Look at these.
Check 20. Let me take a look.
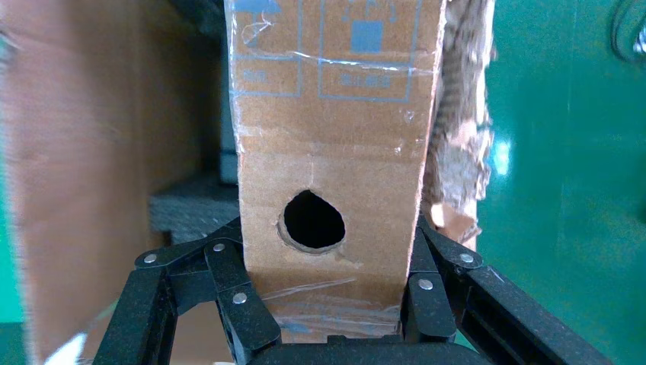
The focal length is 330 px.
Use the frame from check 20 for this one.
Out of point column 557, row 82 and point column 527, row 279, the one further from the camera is point column 527, row 279.
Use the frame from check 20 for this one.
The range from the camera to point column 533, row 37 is 36.4 centimetres.
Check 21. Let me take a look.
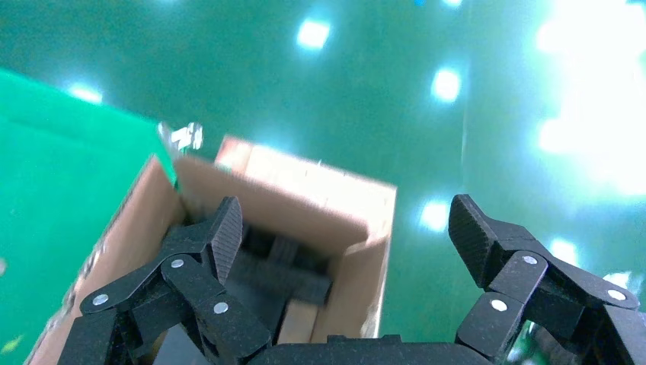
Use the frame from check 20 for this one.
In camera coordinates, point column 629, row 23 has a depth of 36.3 centimetres.
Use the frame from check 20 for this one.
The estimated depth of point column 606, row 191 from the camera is 40.9 centimetres.
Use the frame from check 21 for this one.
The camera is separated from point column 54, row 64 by 44.5 centimetres.
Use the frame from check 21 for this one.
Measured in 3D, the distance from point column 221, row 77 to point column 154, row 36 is 11.4 centimetres.
